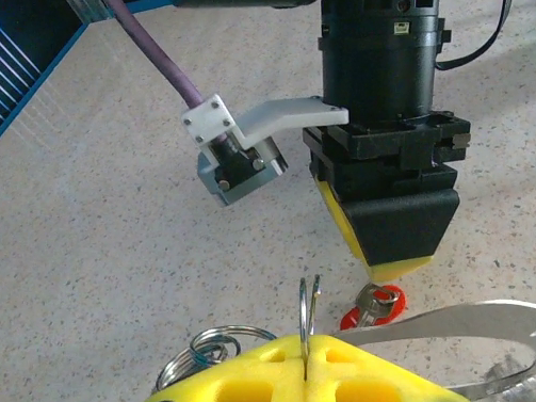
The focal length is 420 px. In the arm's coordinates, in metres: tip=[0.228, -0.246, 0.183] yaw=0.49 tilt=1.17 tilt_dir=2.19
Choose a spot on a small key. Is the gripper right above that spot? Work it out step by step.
Small key: pixel (378, 305)
Spot straight below the gripper: below the image
Offset right in the image ≈ 0.001 m
Offset up in the image ≈ 0.090 m
Image right, in the arm's axes = (cos(yaw), sin(yaw)) = (cos(0.49), sin(0.49)) = (0.882, 0.471)
Image up, in the arm's axes = (-sin(yaw), cos(yaw)) = (-0.471, 0.882)
Move = offset right · image right + offset up · image up = 0.001 · (0.882, 0.471) + 0.090 · (-0.471, 0.882) = (-0.042, 0.080) m
New position = tip + move = (0.228, -0.246) + (-0.042, 0.080) = (0.186, -0.166) m
Distance to move = √((-0.042)² + 0.080²) = 0.090 m
Lined up (within 0.02 m)? 0.090 ≥ 0.02, so no
